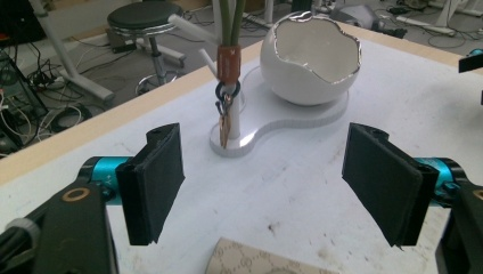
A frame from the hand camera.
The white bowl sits 37.6 cm from the camera.
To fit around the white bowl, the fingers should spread 12.4 cm.
